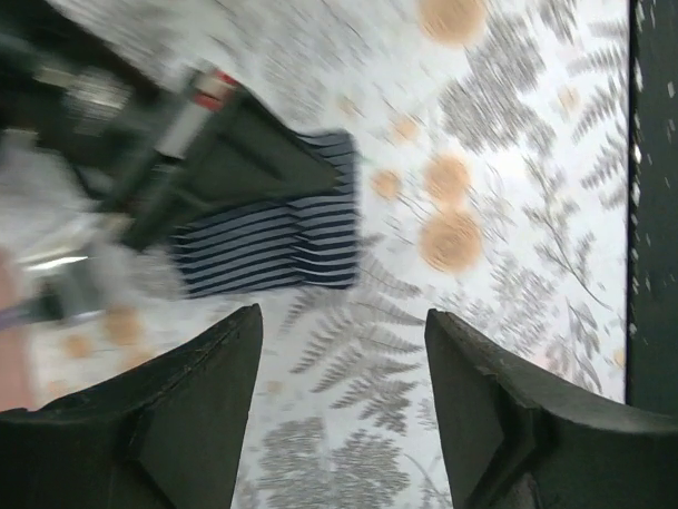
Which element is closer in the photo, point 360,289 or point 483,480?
point 483,480

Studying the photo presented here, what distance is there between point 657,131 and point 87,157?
13.05 inches

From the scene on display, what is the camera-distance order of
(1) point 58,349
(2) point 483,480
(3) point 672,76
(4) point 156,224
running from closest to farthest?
(2) point 483,480 < (4) point 156,224 < (3) point 672,76 < (1) point 58,349

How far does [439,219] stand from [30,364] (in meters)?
0.314

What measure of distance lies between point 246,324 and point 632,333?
0.936 ft

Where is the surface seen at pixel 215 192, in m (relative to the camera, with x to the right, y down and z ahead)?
(-0.065, -0.033, 0.256)

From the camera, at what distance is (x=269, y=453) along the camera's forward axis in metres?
0.342

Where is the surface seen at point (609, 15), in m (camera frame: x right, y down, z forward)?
(0.169, -0.150, 0.295)

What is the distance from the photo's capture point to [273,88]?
0.319m

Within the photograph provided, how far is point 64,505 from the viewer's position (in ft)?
0.180

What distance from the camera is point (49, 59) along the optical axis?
0.214m

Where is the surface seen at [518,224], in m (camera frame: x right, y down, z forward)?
(0.118, -0.020, 0.312)

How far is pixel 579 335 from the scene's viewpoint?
0.314 meters

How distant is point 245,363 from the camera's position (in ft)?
0.434

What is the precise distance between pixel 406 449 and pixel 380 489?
0.036 meters

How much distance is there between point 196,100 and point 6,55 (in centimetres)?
7.9

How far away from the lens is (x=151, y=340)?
0.342 metres

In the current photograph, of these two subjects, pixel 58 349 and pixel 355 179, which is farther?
pixel 58 349

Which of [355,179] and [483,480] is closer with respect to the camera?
[483,480]

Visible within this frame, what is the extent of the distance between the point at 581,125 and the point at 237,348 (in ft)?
0.907

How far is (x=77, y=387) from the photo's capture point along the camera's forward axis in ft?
1.153

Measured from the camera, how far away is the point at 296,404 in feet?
1.105

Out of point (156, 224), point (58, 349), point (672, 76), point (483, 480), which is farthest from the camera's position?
point (58, 349)
